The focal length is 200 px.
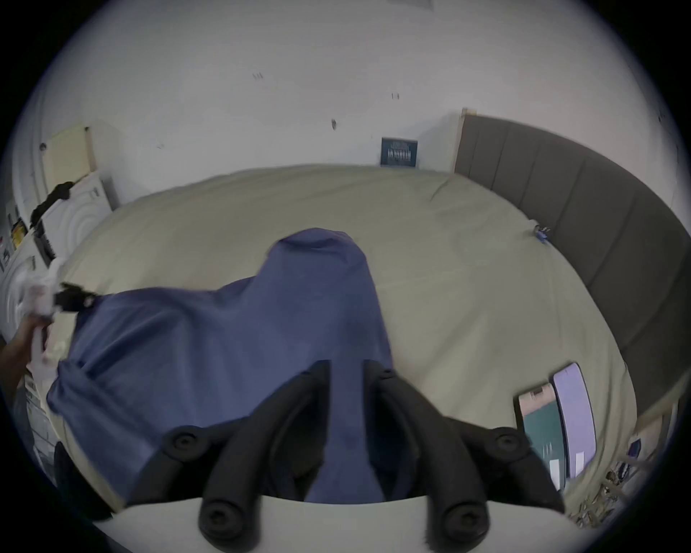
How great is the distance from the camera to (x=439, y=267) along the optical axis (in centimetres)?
29.2

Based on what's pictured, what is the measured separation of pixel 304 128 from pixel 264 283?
0.85 m

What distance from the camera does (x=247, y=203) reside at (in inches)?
18.68

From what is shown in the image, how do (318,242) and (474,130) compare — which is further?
(474,130)

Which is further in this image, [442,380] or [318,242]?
[318,242]

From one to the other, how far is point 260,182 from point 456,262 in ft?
2.10

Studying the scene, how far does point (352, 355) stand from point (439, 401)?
0.335ft

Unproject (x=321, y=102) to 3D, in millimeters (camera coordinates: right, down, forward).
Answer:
(-105, -760, 675)

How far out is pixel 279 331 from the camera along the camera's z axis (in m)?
0.21

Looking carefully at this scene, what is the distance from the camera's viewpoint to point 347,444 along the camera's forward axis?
5.22 inches

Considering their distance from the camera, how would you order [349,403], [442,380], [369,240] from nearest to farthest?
1. [349,403]
2. [442,380]
3. [369,240]

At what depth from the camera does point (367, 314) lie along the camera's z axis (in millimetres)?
222

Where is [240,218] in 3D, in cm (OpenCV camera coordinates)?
(-23.8, -13.2, 41.2)

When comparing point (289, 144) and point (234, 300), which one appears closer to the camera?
point (234, 300)

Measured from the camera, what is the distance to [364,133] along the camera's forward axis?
0.78 m

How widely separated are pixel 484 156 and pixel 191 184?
129.3cm

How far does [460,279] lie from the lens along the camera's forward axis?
0.898ft

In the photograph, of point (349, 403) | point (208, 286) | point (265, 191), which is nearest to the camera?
point (349, 403)

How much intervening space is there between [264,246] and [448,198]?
1.551 ft

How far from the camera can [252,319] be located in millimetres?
217

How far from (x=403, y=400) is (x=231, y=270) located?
1.000 feet

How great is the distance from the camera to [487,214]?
410 mm

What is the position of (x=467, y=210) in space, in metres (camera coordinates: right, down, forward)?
(0.297, -0.161, 0.426)
